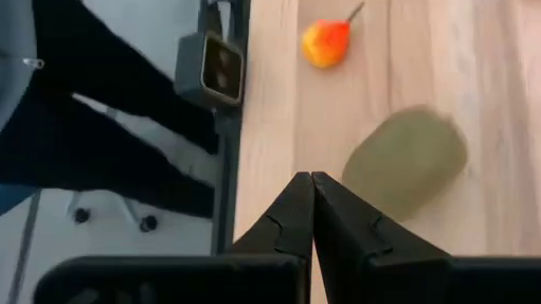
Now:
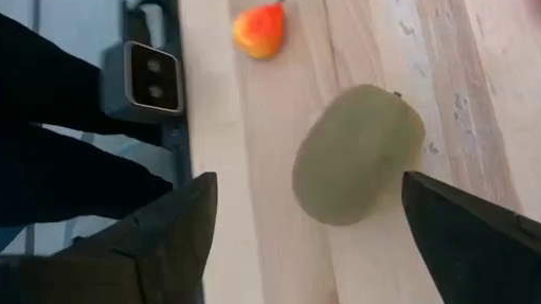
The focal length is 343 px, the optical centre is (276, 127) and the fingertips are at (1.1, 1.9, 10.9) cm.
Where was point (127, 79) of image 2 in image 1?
[203, 66]
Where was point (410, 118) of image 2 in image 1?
[457, 144]
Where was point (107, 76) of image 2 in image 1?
[181, 61]
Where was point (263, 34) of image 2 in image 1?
[330, 47]
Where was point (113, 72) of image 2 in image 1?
[191, 58]
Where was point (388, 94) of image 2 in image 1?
[441, 121]
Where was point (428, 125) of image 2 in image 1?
[470, 152]
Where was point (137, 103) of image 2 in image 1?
[208, 88]
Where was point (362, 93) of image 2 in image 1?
[419, 113]
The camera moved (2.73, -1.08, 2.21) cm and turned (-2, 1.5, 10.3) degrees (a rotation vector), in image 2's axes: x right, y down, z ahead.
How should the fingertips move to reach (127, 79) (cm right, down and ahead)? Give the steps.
Match in image 1: (203, 66)
Lens distortion: small
With the camera's turn undone = (203, 66) rotated by (2, -1.5, -10.3) degrees = (182, 68)
Shift in x = 182 - 127 = 55 px
Pixels from centre = 182 - 276 = -94 px
Depth = (focal length * move right - pixels from centre * move ahead) / shift = (343 * 2.73 - (-94) * 2.21) / 55 = (936.39 - (-207.74)) / 55 = 1144.13 / 55 = 20.8 cm
Right of the camera = (x - centre x) * depth / focal length = (127 - 276) * 20.8 / 343 = -9.0 cm
Down from the camera = (y - centre y) * depth / focal length = (79 - 127) * 20.8 / 343 = -2.9 cm
Offset = (right, down, depth) - fingertips = (-9.0, -2.9, 20.8) - (1.1, 1.9, 10.9) = (-10.1, -4.8, 9.9) cm
Between the fingers? no
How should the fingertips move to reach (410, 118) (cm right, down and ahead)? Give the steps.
Match in image 1: (457, 144)
Lens distortion: small
With the camera's turn undone = (457, 144) rotated by (2, -1.5, -10.3) degrees = (445, 101)
Shift in x = 445 - 410 = 35 px
Pixels from centre = 445 - 276 = 169 px
Depth = (focal length * move right - pixels from centre * move ahead) / shift = (343 * 2.73 - 169 * 2.21) / 35 = (936.39 - 373.49) / 35 = 562.9 / 35 = 16.1 cm
Right of the camera = (x - centre x) * depth / focal length = (410 - 276) * 16.1 / 343 = 6.3 cm
Down from the camera = (y - centre y) * depth / focal length = (118 - 127) * 16.1 / 343 = -0.4 cm
Offset = (right, down, depth) - fingertips = (6.3, -0.4, 16.1) - (1.1, 1.9, 10.9) = (5.2, -2.3, 5.2) cm
Between the fingers? no
